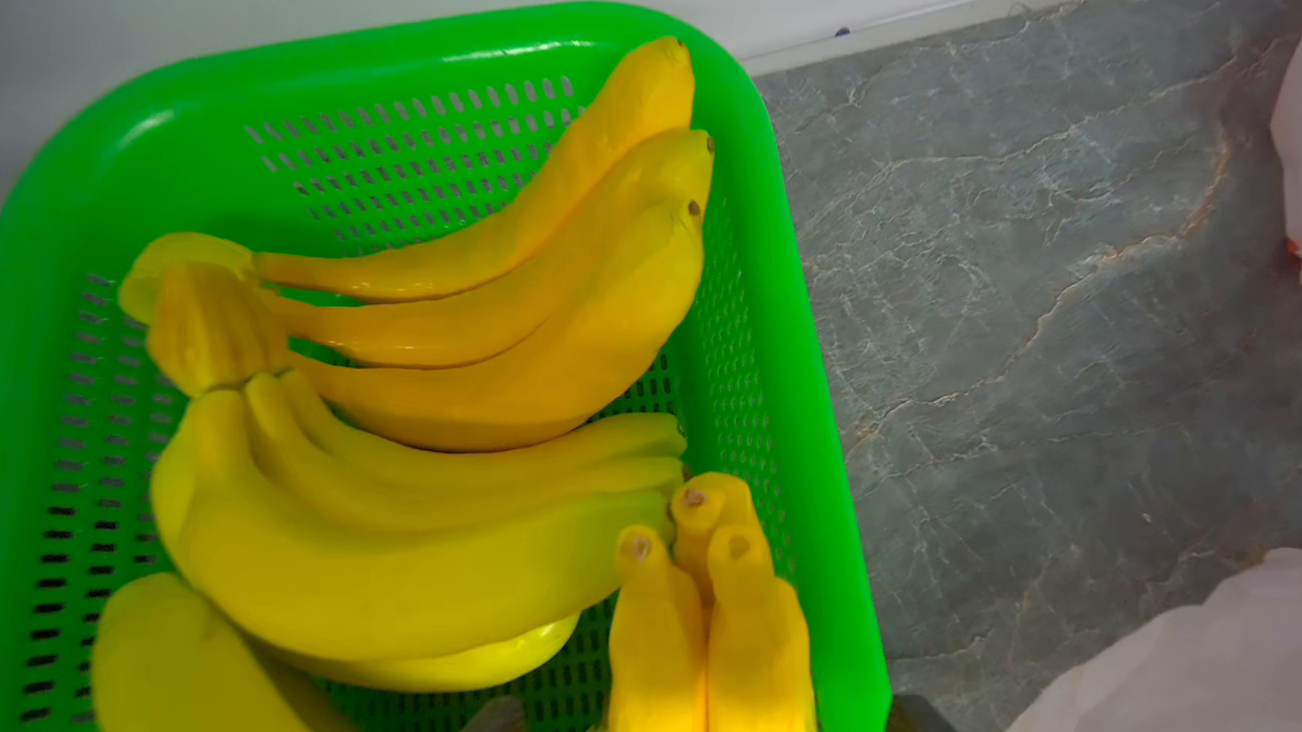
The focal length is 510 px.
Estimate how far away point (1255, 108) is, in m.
0.29
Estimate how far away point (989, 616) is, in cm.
23.2
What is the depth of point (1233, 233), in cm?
27.2
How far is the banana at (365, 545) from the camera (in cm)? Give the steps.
Physical span ≈ 12.8 cm
Opposite edges: (191, 504), (597, 601)
Span in the image = √((597 − 191)² + (601 − 504)²) = 417 px
Depth = focal length × physical span / span in the image = 510 × 12.8 / 417 = 15.7 cm
